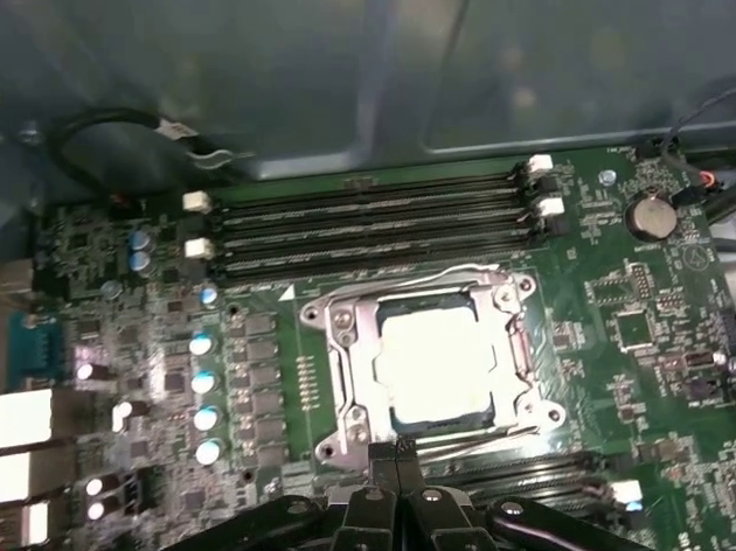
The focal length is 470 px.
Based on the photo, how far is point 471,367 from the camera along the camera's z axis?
187 mm

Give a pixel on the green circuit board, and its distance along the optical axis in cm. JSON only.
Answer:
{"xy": [625, 290], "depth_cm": 20.8}

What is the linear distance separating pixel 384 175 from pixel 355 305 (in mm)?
63

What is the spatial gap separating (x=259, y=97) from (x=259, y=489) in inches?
5.73

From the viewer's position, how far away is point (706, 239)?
217 mm

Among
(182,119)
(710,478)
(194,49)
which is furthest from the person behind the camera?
(710,478)

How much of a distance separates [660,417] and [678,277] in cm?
6.4

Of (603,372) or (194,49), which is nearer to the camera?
(194,49)

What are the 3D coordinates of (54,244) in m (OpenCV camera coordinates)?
(-0.133, -0.013, 0.195)

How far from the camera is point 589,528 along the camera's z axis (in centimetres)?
9.8

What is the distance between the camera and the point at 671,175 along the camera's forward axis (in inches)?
8.82

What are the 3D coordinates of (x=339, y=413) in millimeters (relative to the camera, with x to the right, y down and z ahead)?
(-11, 55, 183)

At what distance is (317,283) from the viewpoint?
0.199m

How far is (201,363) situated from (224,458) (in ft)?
0.126

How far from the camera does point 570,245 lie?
211 mm

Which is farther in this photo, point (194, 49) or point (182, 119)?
point (182, 119)

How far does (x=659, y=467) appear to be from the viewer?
189 millimetres

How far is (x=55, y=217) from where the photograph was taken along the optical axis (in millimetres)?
199
